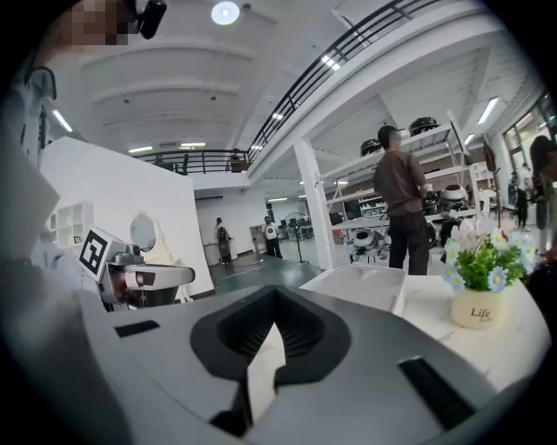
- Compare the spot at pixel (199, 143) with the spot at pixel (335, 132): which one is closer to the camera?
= spot at pixel (335, 132)
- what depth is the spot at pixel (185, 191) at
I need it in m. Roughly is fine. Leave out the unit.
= 1.9
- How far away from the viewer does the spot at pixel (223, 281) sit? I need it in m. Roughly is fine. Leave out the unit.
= 2.6
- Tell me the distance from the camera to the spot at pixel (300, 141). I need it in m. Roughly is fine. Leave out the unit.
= 2.1
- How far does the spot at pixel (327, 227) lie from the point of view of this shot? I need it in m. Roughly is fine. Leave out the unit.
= 2.1
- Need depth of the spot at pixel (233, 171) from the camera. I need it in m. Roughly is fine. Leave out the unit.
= 4.2
